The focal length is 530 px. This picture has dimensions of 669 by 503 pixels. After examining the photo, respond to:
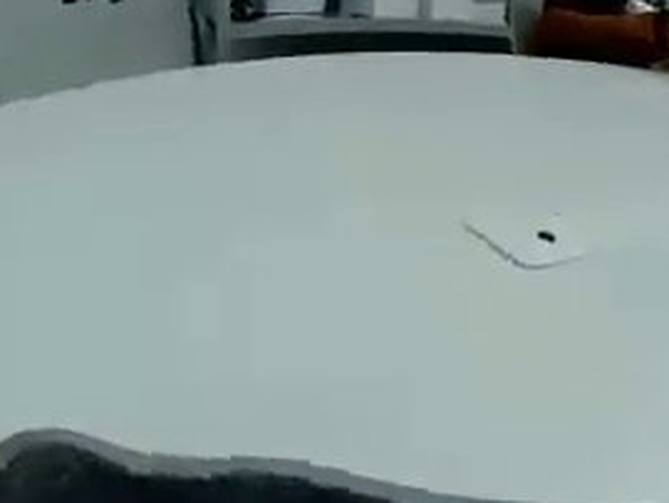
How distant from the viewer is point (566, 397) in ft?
0.534

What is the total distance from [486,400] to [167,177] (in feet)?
0.829

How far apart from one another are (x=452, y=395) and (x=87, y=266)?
7.02 inches

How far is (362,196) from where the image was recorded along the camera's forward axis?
30.1 centimetres

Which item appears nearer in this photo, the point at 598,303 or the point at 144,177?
the point at 598,303

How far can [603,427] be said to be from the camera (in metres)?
0.150

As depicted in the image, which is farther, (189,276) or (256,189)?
(256,189)

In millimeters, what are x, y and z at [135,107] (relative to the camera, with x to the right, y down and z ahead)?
(-208, -154, 510)

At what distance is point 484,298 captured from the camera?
214 mm

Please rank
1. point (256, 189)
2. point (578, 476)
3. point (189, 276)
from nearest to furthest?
point (578, 476), point (189, 276), point (256, 189)

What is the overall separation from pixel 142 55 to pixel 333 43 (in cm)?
88.7

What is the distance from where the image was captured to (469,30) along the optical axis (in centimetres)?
209.1

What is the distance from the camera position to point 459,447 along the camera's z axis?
147mm

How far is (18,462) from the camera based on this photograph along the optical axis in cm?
12.6

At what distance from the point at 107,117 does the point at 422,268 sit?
39.1 centimetres

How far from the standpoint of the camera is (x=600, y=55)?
1150mm

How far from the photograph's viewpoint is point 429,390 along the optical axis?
16.8cm

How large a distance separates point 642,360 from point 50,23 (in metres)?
2.400

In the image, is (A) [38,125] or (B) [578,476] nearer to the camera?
(B) [578,476]

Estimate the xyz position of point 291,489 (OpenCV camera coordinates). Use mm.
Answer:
(-11, 57, 117)

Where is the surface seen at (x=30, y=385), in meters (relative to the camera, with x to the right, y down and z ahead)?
(-0.112, 0.047, 0.164)

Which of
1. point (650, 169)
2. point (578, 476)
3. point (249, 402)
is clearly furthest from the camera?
point (650, 169)

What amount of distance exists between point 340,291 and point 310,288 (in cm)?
1.3
